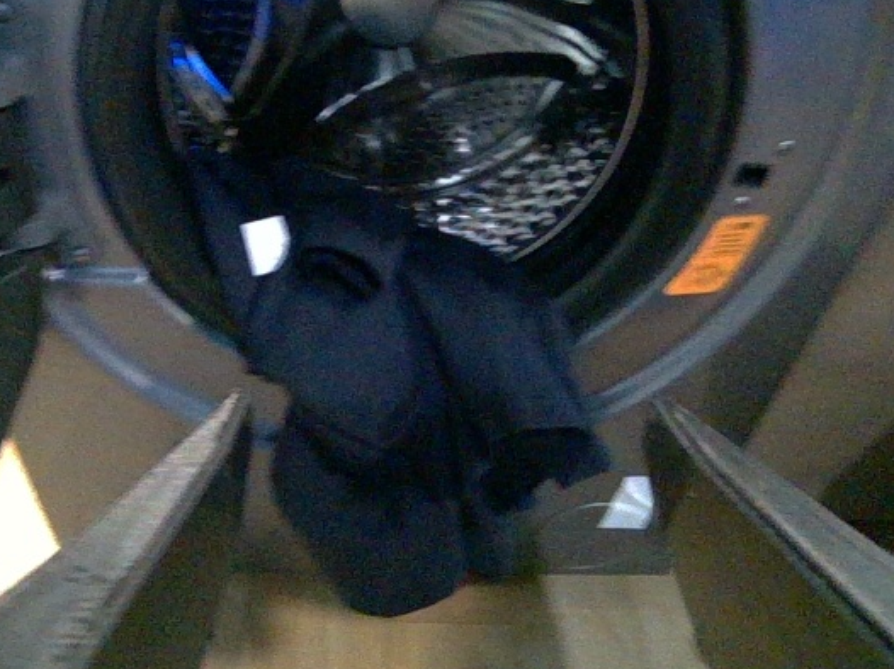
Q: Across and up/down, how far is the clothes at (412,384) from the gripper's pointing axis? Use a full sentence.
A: To center the clothes at (412,384) on the tool axis, the gripper moves 1.4 cm right and 22.1 cm down.
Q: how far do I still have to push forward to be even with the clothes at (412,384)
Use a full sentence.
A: Depth-wise, along the approach, the clothes at (412,384) lie in front of the fingers by 29.2 cm.
